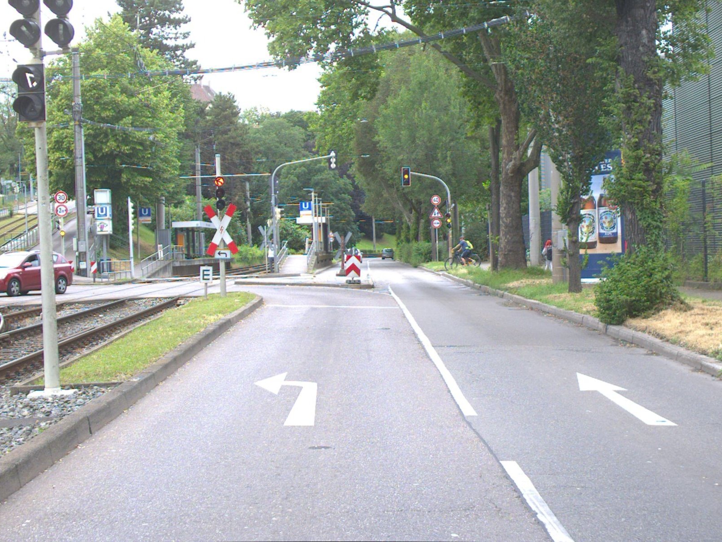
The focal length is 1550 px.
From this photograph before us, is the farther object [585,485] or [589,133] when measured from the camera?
[589,133]

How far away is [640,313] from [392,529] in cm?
1662

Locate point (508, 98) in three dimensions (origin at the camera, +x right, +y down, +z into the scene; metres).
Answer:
(4.68, -5.46, 49.29)

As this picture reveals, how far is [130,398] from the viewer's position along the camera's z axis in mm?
13662

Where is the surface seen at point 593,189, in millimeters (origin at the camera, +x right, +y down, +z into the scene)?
(5120, -1795, 34170)

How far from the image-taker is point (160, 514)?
8778 mm

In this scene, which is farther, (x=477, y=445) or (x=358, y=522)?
(x=477, y=445)

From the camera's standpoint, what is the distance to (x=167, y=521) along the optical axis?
8514 mm

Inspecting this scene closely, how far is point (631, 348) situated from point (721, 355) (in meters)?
3.57

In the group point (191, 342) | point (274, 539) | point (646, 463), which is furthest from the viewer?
point (191, 342)

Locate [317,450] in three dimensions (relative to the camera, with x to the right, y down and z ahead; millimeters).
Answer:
(-320, 1306, 11379)

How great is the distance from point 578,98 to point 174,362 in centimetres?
1777

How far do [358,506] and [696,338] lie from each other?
1248 cm

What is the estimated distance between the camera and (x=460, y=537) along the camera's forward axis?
7.99 metres

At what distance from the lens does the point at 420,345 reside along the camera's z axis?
22.4 m

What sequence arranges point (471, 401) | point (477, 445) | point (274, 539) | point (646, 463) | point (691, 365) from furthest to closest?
point (691, 365) > point (471, 401) > point (477, 445) > point (646, 463) > point (274, 539)

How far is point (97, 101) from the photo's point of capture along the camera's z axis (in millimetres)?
75478

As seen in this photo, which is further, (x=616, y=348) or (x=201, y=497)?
(x=616, y=348)

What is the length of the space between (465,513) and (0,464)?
130 inches

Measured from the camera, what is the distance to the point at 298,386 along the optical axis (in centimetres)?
1632

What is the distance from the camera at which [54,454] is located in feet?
33.8

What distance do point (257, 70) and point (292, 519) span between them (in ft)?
108

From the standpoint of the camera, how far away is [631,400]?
49.6ft
